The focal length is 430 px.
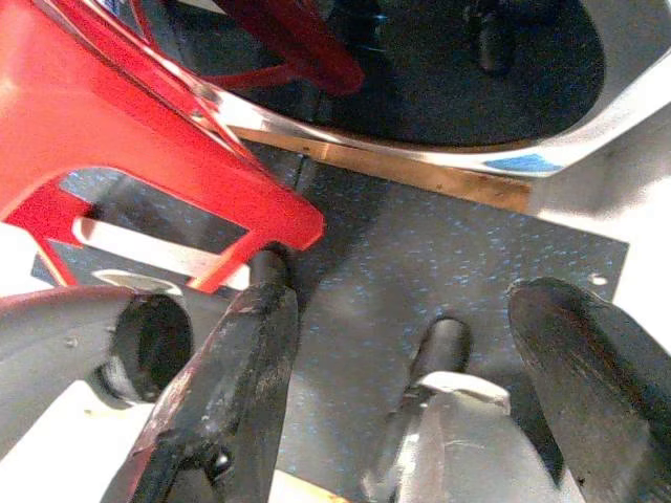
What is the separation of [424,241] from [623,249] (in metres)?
0.265

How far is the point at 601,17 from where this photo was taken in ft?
0.653

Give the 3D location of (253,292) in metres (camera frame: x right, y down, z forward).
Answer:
(-0.016, 0.009, 0.084)

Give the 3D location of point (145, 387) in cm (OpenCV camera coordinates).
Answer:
(-13.3, 9.8, 29.7)

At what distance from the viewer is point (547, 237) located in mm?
589

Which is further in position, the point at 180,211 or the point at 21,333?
the point at 180,211

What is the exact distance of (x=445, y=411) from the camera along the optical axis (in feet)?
0.771

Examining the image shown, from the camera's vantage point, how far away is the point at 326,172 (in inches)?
25.94

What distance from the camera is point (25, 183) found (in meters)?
0.275

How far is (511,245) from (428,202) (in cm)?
13.1

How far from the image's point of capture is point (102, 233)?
0.728 metres

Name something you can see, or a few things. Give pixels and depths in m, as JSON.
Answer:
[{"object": "speckled grey mat", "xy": [420, 253], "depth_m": 0.625}, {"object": "red plastic stool", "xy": [115, 137], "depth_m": 0.302}]

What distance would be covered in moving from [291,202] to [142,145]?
256 mm

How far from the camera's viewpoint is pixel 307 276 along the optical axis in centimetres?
65.8

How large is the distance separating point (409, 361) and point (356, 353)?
7.8 centimetres

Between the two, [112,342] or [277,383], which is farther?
[112,342]

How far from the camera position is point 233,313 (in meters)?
0.076

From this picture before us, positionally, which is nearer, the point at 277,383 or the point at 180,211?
the point at 277,383
